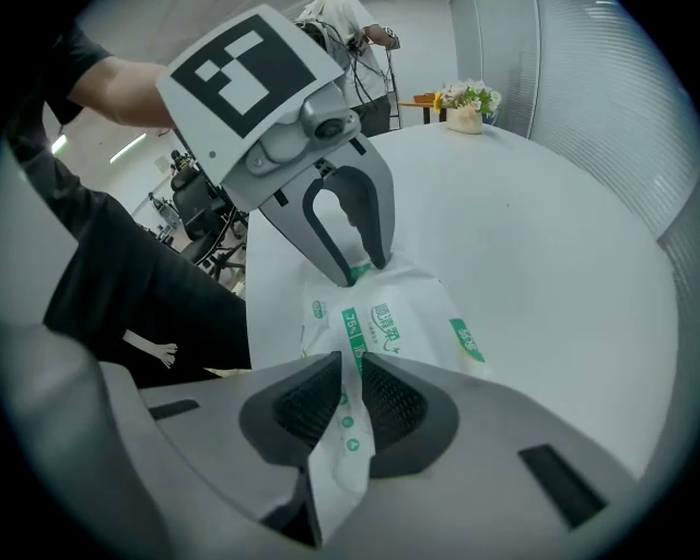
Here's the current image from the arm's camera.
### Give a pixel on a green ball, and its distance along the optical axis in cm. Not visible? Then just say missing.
missing

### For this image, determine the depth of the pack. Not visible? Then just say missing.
11.2 cm.

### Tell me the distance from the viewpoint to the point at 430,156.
31.3 cm.

